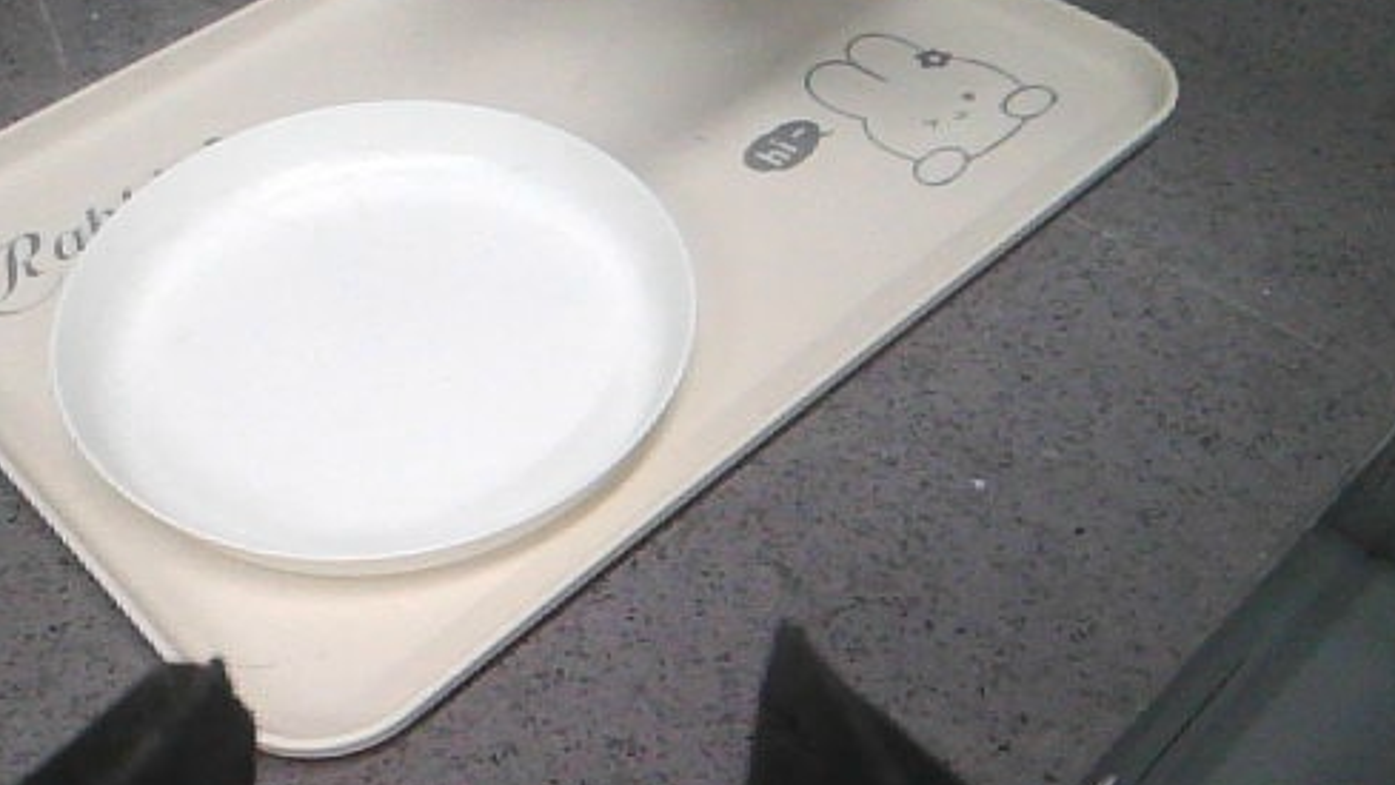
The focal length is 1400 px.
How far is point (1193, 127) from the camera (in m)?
0.459
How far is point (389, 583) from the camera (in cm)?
36.1
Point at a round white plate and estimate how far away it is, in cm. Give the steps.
Position in the image: (372, 332)
Opposite edges: (56, 366), (695, 308)
Span in pixels = √((695 - 56)² + (366 - 308)²) = 642 px
True span ≈ 18.1 cm
Depth = focal length · true span / span in pixels = 1400 · 18.1 / 642 = 39.5 cm
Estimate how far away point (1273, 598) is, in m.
0.358
